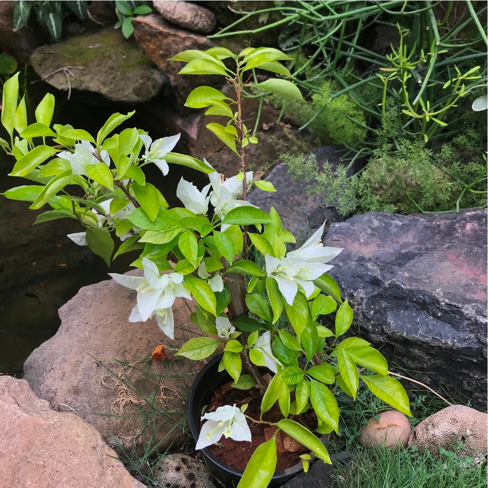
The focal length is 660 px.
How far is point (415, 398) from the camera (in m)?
1.098
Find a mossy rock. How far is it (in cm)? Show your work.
Position in the image: (99, 67)
Endpoints: (31, 55), (163, 78)
Apparent size = √((163 − 31)² + (78 − 55)²) = 134 px
Actual size ≈ 38.6 cm
Distance = focal length × actual size / apparent size = 660 × 38.6 / 134 = 190.1 cm
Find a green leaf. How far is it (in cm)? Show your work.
Position in the image: (324, 404)
Endpoints: (312, 380), (337, 432)
Apparent size = √((337 − 312)² + (432 − 380)²) = 58 px
Actual size ≈ 7.0 cm
Distance = focal length × actual size / apparent size = 660 × 7.0 / 58 = 79.7 cm
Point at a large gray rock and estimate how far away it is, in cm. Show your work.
Position in the image: (108, 352)
Endpoints: (59, 311), (186, 435)
Apparent size = √((186 − 59)² + (435 − 311)²) = 177 px
Actual size ≈ 29.3 cm
Distance = focal length × actual size / apparent size = 660 × 29.3 / 177 = 109.3 cm
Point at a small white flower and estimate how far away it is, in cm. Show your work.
Position in the image: (300, 267)
Endpoints: (278, 284), (337, 247)
Apparent size = √((337 − 278)² + (284 − 247)²) = 70 px
Actual size ≈ 8.0 cm
Distance = focal length × actual size / apparent size = 660 × 8.0 / 70 = 75.4 cm
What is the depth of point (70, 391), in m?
1.058
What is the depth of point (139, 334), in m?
1.145
